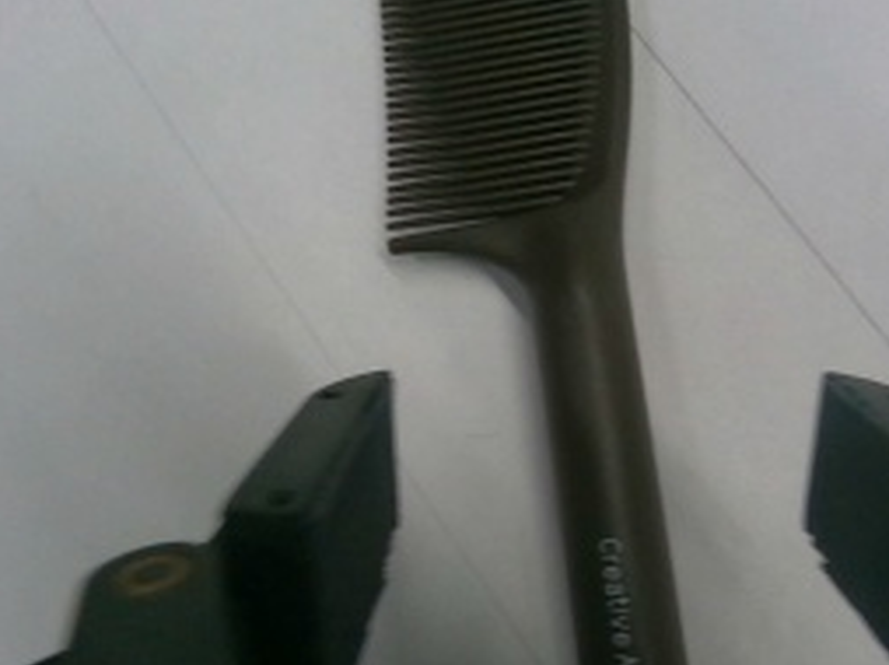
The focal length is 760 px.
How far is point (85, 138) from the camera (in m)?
0.16
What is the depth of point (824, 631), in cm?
14.4
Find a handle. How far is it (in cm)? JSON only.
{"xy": [631, 645], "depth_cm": 12.8}
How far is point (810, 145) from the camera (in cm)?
15.8
